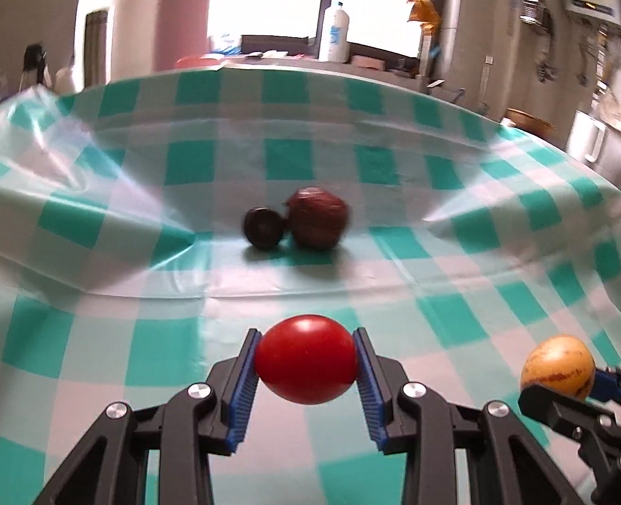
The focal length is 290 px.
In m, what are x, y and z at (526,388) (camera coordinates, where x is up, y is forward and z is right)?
(-0.062, 0.094, 0.102)

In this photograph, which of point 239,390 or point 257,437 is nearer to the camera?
point 239,390

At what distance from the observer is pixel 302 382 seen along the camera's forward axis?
0.092 meters

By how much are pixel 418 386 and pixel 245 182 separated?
275 millimetres

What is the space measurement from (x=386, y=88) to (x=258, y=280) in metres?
0.345

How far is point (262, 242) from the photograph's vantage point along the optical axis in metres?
0.267

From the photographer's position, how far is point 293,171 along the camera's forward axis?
0.317 m

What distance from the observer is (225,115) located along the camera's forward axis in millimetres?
308

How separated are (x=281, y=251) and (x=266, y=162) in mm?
111

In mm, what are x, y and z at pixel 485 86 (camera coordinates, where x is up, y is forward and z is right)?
(686, 861, 711)

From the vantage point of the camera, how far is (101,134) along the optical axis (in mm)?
267

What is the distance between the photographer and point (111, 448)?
0.045 metres

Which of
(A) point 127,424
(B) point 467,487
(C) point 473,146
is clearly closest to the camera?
(A) point 127,424

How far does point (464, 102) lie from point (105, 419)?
1.271 meters

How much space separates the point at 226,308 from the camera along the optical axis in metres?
0.204

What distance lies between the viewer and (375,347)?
0.190 metres

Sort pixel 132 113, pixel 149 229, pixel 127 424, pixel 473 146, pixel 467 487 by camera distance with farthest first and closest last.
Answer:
pixel 473 146, pixel 132 113, pixel 149 229, pixel 467 487, pixel 127 424

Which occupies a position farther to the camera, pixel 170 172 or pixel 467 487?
pixel 170 172

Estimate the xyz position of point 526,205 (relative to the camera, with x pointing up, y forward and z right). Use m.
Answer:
(0.067, 0.301, 0.290)

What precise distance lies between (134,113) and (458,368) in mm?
434

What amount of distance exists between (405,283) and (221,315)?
6.38 inches

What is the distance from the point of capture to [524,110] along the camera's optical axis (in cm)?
89.5

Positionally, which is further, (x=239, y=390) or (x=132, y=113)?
(x=132, y=113)
